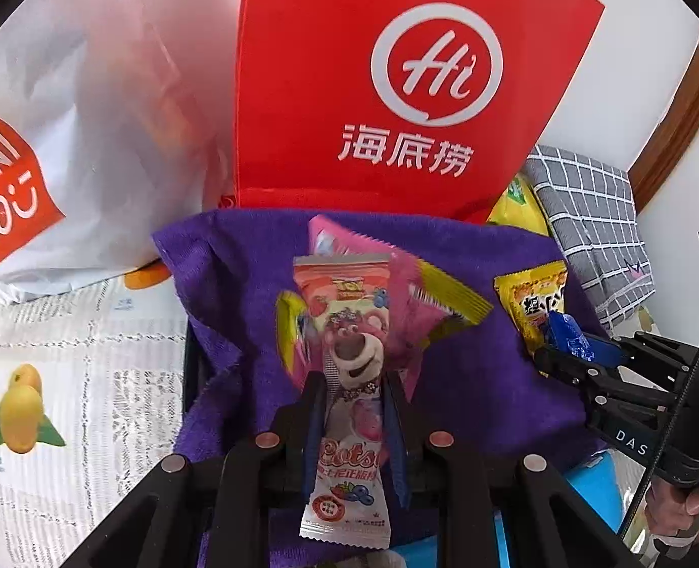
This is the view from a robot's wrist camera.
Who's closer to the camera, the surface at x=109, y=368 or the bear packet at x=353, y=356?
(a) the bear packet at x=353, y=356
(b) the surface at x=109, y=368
(a) the bear packet at x=353, y=356
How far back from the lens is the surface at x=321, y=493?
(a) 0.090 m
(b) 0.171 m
(a) 0.090 m
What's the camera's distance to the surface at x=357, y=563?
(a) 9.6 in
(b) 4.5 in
(b) 4.5 in
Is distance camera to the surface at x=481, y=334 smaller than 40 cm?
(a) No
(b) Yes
(b) Yes
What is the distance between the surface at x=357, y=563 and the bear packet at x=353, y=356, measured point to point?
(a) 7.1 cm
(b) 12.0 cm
(b) 12.0 cm
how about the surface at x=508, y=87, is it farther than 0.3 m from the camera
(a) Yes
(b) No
(b) No
